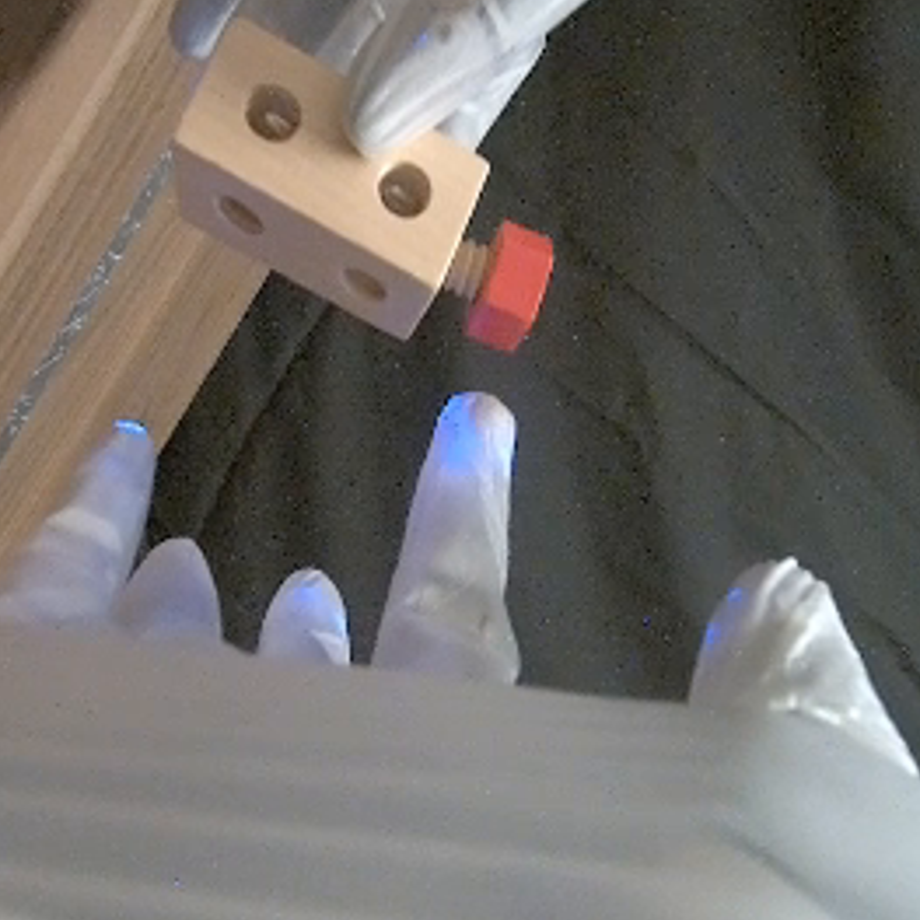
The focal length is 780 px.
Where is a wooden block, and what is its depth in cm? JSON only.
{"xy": [334, 176], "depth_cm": 15.6}
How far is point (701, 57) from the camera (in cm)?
62.8
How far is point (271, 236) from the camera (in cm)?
15.7
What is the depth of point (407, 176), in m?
0.163
